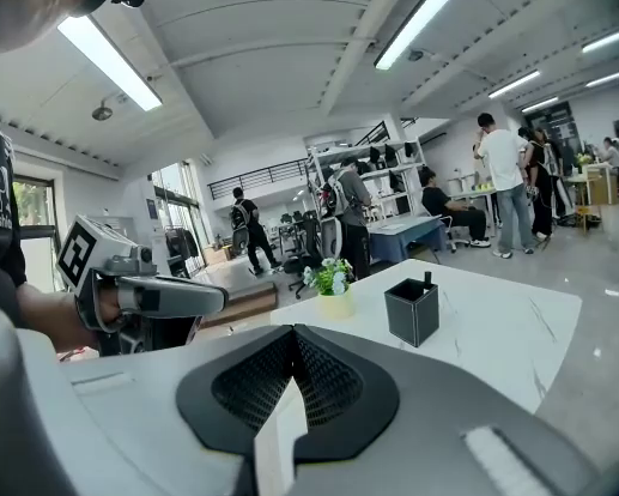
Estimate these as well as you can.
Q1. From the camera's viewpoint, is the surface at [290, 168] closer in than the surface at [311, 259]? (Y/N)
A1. N

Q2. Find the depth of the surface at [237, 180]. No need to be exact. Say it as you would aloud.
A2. four hundred twenty-eight centimetres

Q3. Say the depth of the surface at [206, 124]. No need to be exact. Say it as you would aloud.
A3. one hundred ninety-six centimetres

